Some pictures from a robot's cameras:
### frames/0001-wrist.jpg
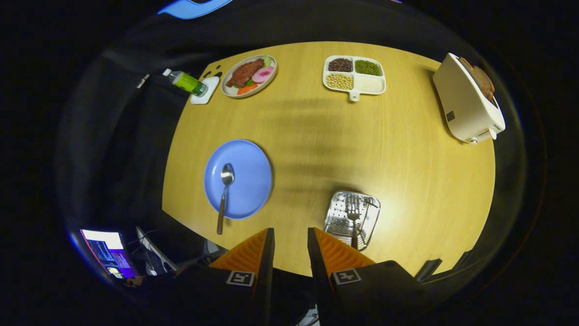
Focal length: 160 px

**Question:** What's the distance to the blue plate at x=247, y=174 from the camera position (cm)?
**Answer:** The distance from the camera to the blue plate at x=247, y=174 comes out to 37.5 cm.

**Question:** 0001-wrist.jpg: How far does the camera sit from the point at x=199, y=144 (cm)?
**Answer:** The point at x=199, y=144 appears at a camera distance of 46.1 cm.

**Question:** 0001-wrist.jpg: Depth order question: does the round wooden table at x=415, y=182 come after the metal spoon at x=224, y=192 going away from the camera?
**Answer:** No

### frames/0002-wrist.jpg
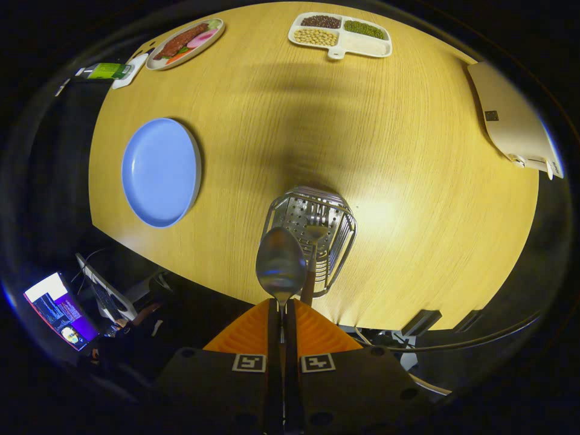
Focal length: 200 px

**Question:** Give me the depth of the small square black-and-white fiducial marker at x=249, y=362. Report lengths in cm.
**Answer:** The small square black-and-white fiducial marker at x=249, y=362 has a depth from the camera of 5.6 cm.

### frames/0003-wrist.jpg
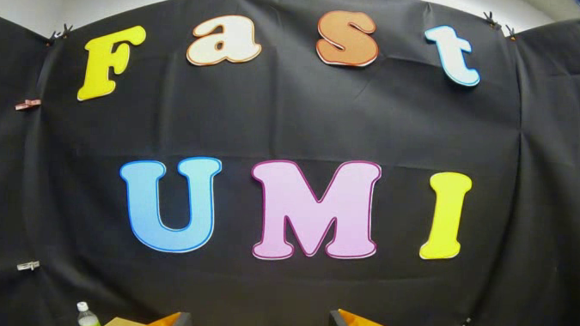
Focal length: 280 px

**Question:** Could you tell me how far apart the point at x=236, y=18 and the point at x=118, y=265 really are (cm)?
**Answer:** The distance of the point at x=236, y=18 from the point at x=118, y=265 is about 102.9 cm.

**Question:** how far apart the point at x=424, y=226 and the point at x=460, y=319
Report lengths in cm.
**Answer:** The point at x=424, y=226 and the point at x=460, y=319 are 47.9 cm apart.

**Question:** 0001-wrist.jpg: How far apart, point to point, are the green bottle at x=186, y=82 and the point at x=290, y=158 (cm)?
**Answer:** The straight-line distance between the green bottle at x=186, y=82 and the point at x=290, y=158 is 48.1 cm.

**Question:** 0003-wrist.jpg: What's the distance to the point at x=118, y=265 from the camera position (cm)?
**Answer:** Seen from the camera, the point at x=118, y=265 lies at a depth of 75.9 cm.

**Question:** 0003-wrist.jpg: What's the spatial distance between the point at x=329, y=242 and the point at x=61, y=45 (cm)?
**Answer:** The point at x=329, y=242 and the point at x=61, y=45 are 141.0 cm apart.

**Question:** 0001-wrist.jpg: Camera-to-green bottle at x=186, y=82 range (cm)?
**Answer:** Seen from the camera, the green bottle at x=186, y=82 lies at a depth of 40.9 cm.

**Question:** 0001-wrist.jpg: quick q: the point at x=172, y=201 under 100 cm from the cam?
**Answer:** Yes

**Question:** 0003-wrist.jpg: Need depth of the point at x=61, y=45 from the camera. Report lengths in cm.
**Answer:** The point at x=61, y=45 lies at roughly 82.2 cm from the camera.

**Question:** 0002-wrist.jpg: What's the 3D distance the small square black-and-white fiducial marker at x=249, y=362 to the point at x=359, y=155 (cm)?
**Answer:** The point at x=359, y=155 lies at a distance from the small square black-and-white fiducial marker at x=249, y=362 of about 24.6 cm.

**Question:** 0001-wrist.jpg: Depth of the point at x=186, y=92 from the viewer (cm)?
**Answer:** From the look of it, the point at x=186, y=92 is 76.9 cm from the camera.

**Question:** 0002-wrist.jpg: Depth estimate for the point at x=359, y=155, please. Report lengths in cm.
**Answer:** The point at x=359, y=155 lies at roughly 22.1 cm from the camera.

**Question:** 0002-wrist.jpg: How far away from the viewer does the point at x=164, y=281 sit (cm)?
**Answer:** Looking through the camera, the point at x=164, y=281 is about 76.3 cm away.

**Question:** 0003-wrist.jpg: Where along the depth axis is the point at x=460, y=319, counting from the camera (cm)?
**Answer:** The point at x=460, y=319 appears at a camera distance of 73.5 cm.

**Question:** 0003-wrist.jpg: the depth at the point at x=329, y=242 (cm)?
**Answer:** From the lens, the point at x=329, y=242 is about 76.1 cm away.

